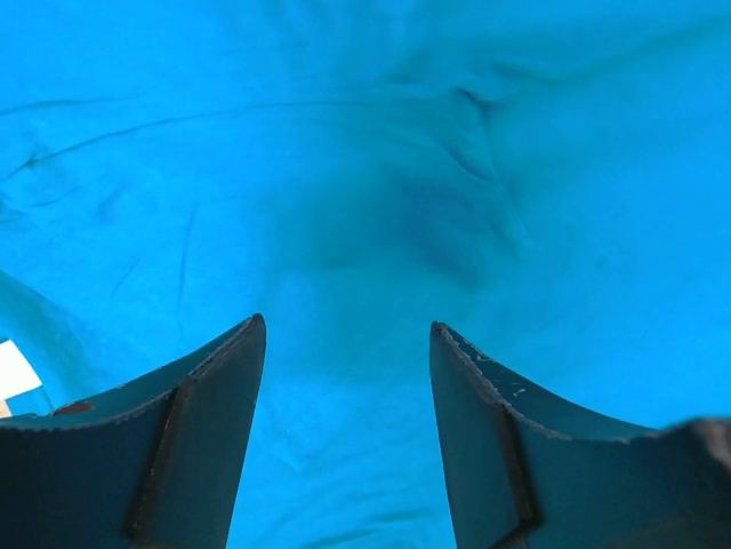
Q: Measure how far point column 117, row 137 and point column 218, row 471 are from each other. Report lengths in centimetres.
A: 13.1
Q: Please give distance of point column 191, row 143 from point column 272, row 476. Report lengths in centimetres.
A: 17.3
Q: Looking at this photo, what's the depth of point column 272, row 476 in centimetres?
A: 23.9
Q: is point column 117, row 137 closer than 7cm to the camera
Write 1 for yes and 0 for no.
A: 0
